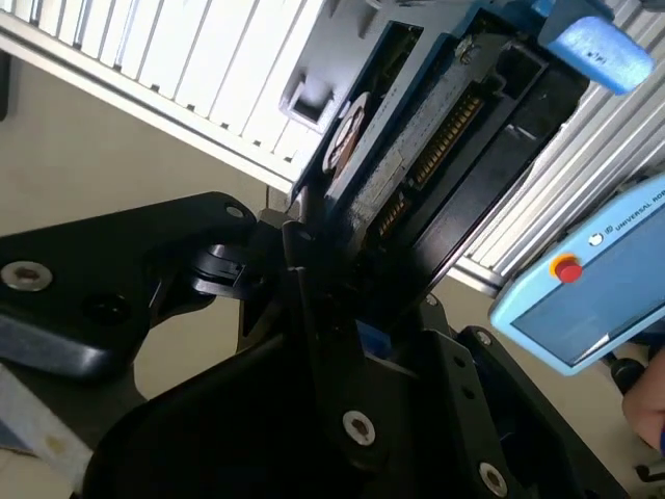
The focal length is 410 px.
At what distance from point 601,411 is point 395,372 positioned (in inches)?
99.50

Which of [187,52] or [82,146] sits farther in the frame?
[82,146]

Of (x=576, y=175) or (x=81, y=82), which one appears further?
(x=576, y=175)

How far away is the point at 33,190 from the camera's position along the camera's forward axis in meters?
1.41

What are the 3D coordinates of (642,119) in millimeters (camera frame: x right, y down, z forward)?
(356, -146, 464)

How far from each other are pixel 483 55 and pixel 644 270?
58.2cm

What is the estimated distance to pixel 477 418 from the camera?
3.19 inches

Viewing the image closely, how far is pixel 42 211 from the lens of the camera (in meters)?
1.45

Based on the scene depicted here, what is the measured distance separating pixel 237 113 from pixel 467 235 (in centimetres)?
40.3

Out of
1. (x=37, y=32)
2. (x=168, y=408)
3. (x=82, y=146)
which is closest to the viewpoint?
(x=168, y=408)

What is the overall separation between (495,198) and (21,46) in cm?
51.1

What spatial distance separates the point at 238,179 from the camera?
1.36 metres

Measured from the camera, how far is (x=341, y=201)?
0.14 m

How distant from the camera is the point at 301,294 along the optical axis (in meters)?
0.09

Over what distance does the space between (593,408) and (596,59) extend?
2484 millimetres

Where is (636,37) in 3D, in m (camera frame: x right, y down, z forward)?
(0.314, -0.215, 0.418)

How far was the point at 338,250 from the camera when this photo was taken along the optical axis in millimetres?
127

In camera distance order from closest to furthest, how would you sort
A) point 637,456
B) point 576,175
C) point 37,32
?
point 37,32, point 576,175, point 637,456

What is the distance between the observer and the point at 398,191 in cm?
11.3

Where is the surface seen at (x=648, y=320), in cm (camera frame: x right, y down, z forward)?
(45.5, 10.5, 58.1)

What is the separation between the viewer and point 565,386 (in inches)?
75.93

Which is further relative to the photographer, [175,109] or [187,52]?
[175,109]

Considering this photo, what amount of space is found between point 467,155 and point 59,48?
1.573 feet
